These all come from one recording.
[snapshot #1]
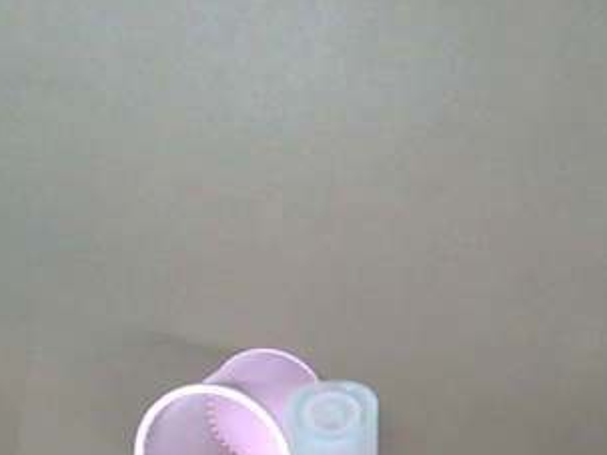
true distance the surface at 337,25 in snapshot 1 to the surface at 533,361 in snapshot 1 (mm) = 232
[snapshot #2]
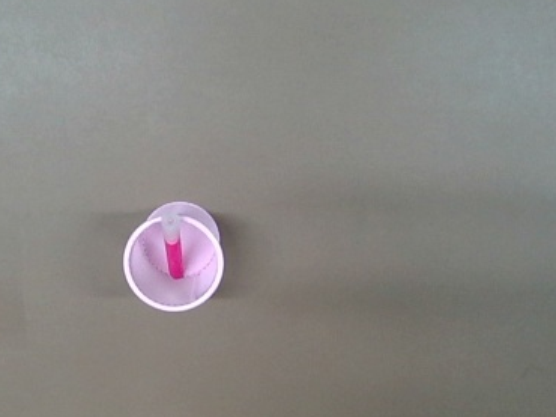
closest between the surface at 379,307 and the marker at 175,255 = marker at 175,255
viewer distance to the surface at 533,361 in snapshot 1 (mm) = 457
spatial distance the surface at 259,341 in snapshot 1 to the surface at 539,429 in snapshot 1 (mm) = 187
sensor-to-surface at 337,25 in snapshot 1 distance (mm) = 473
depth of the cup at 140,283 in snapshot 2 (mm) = 528
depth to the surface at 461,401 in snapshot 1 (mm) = 471
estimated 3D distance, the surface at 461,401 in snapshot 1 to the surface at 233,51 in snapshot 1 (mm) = 256
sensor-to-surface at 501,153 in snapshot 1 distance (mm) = 453
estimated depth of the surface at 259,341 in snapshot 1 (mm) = 503
